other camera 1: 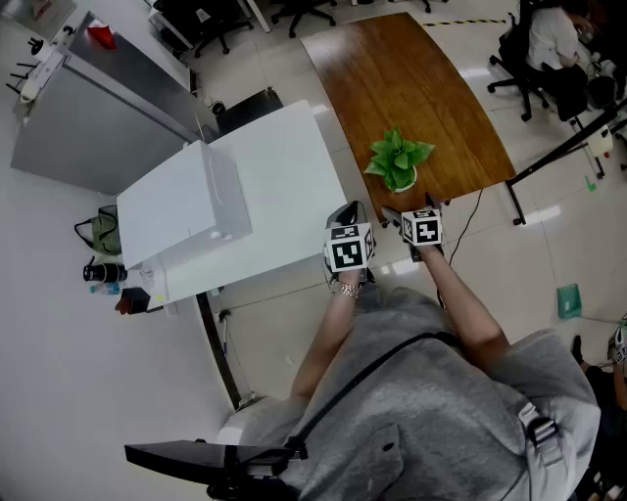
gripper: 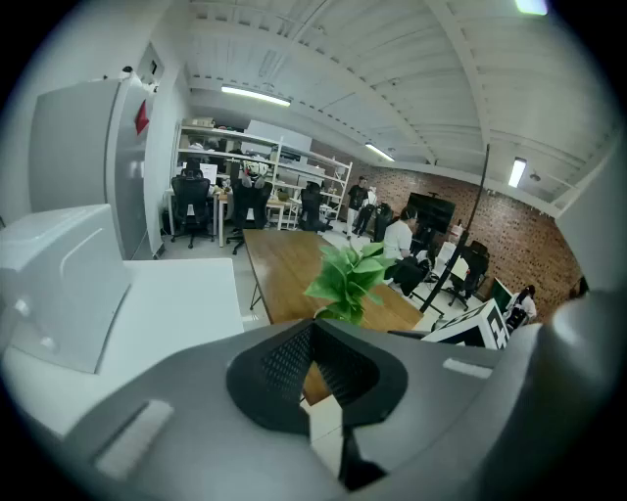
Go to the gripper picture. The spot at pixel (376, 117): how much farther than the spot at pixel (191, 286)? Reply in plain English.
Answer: The depth offset of the spot at pixel (376, 117) relative to the spot at pixel (191, 286) is 212cm.
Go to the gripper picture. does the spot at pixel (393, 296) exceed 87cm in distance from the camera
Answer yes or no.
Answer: No.
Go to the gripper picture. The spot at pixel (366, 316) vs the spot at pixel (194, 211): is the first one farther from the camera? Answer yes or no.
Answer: No.
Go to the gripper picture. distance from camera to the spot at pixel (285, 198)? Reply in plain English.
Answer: The range from the camera to the spot at pixel (285, 198) is 328cm.
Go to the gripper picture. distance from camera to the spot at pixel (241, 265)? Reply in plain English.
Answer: The spot at pixel (241, 265) lies at roughly 174cm from the camera.
